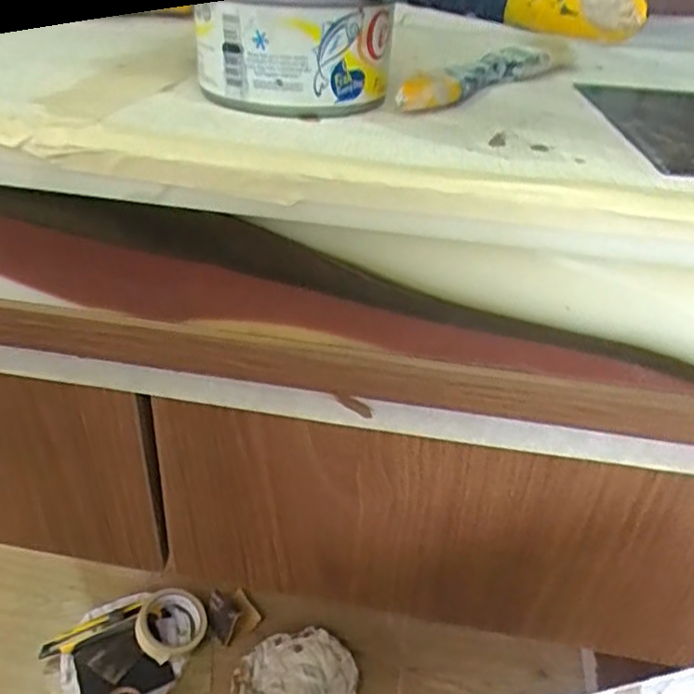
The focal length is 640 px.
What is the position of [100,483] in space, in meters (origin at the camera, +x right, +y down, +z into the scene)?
(-0.123, 0.068, 0.319)

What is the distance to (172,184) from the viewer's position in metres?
0.21

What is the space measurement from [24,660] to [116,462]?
0.80 meters

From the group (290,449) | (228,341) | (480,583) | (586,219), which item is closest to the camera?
(586,219)

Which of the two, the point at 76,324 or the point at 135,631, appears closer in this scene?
the point at 76,324

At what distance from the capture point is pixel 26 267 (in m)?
0.25

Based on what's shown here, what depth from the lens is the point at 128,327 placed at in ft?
0.82

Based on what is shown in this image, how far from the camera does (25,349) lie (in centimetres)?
26.6

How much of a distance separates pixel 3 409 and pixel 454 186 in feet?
0.78

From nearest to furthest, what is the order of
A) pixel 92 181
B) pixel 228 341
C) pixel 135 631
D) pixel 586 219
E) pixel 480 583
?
pixel 586 219 → pixel 92 181 → pixel 228 341 → pixel 480 583 → pixel 135 631

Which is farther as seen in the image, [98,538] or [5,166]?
[98,538]

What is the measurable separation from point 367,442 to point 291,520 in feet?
0.22

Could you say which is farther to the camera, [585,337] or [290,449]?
[290,449]

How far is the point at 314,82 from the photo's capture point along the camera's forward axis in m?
0.26

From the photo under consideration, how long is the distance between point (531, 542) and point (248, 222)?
0.644 ft

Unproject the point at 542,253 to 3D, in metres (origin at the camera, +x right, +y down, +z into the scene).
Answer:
(0.063, -0.030, 0.204)

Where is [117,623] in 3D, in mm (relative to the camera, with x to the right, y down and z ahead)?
(-337, 407, 936)

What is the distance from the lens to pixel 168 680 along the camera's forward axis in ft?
2.90

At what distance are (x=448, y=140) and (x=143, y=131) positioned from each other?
113 mm

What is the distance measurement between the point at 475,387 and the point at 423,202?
0.08 metres

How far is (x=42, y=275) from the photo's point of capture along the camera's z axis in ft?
0.81

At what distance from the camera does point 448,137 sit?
0.25 meters

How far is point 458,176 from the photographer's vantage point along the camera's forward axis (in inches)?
8.05
